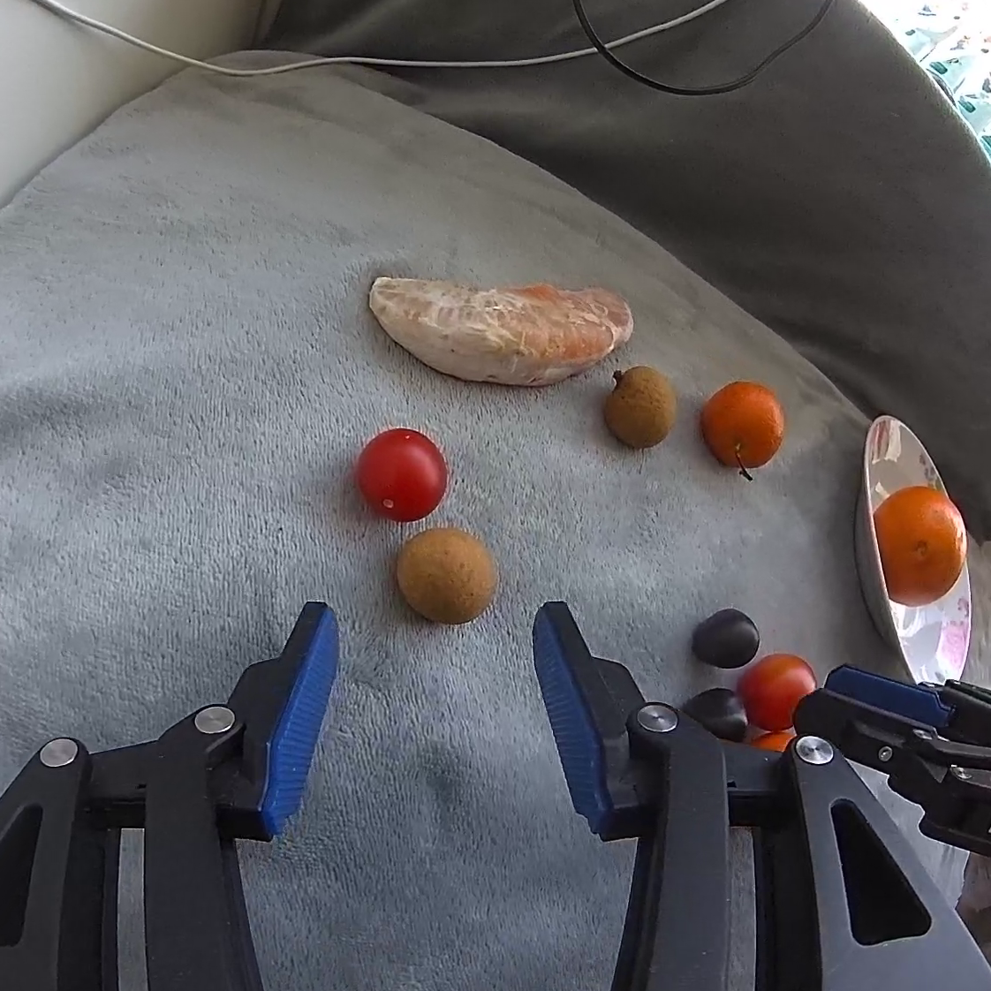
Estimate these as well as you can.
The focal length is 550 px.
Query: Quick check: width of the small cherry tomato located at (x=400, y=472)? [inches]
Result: 1.0 in
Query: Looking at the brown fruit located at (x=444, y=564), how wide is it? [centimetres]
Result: 2.7 cm
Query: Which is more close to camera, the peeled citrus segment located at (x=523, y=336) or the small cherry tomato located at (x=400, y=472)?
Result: the small cherry tomato
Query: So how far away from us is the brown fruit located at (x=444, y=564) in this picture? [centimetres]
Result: 13.7 cm
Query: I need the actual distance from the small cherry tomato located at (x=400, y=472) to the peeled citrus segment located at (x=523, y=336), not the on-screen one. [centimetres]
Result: 6.1 cm
